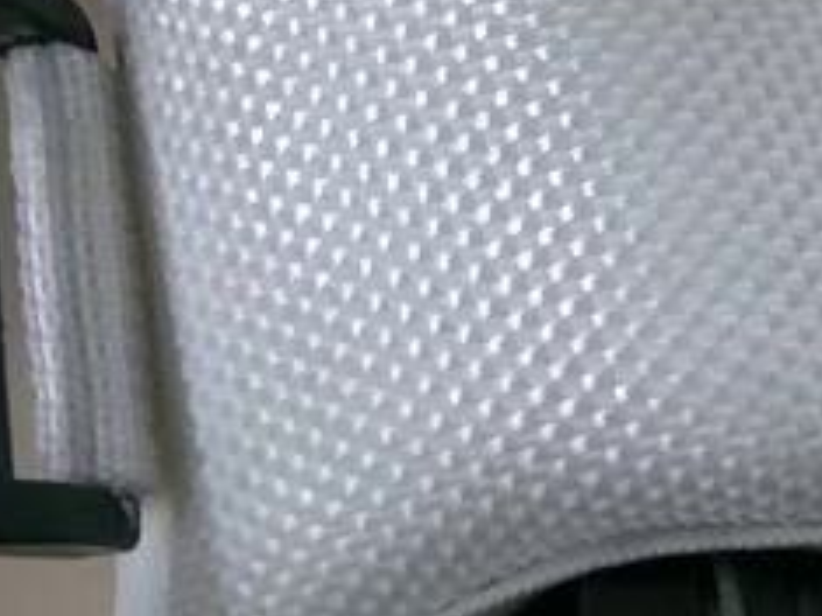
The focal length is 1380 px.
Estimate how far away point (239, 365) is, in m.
0.078
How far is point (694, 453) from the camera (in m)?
0.070
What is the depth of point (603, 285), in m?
0.073
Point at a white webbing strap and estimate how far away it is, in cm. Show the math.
Location: (85, 344)
Edge pixels: (59, 48), (101, 480)
Size in the image = √((101 − 59)² + (480 − 48)²) = 434 px
Real size ≈ 2.6 cm
Distance = focal length × real size / size in the image = 1380 × 2.6 / 434 = 8.3 cm
